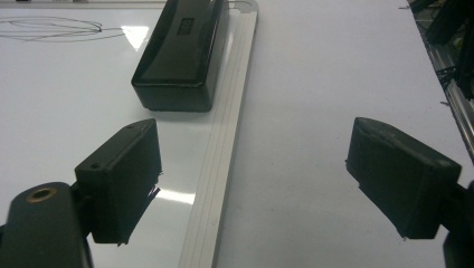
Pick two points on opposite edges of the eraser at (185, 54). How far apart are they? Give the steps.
Physical size ~ 5.0 cm
Endpoints: (145, 49), (211, 58)
Apparent size = sqrt((211 - 145)**2 + (58 - 49)**2) = 67 px
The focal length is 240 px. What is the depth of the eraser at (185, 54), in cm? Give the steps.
Depth = focal length * physical size / apparent size = 240 * 5.0 / 67 = 17.9 cm
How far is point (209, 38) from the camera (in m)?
0.18
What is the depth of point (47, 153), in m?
0.17
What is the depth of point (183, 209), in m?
0.14
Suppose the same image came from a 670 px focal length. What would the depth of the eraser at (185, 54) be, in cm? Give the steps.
Depth = focal length * physical size / apparent size = 670 * 5.0 / 67 = 50.0 cm
